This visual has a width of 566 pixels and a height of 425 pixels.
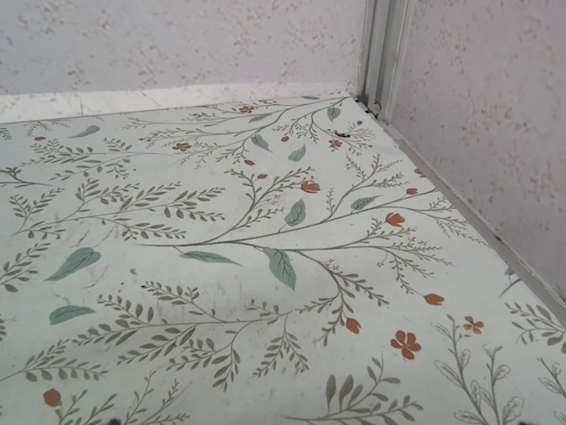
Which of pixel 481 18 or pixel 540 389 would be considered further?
pixel 481 18

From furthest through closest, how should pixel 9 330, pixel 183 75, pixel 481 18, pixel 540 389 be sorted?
pixel 183 75, pixel 481 18, pixel 9 330, pixel 540 389

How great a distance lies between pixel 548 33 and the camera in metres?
0.29

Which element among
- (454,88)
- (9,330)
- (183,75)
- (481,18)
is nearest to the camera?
(9,330)

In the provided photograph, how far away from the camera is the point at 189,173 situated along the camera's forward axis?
34.8 cm

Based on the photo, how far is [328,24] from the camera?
48.4cm

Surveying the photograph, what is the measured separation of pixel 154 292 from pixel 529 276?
30.1cm

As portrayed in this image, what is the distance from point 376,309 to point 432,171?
0.847 feet

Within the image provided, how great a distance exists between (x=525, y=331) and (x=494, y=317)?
0.060 ft

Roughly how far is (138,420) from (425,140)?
0.40 m

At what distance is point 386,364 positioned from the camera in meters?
0.21

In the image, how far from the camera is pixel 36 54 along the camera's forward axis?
0.43 meters

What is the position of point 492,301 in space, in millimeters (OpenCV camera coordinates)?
(135, 53, 244)

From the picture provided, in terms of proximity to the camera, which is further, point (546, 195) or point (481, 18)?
point (481, 18)

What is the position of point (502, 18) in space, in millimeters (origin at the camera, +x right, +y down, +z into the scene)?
(189, -156, 330)

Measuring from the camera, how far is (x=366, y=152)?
37.8 cm

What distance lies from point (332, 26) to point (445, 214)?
0.28 m

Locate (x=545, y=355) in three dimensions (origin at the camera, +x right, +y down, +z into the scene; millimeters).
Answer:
(151, 76, 215)

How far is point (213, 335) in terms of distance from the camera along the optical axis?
0.23m

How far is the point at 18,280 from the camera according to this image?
0.26 metres

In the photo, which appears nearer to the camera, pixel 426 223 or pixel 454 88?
pixel 426 223

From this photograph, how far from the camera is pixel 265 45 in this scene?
1.577 ft
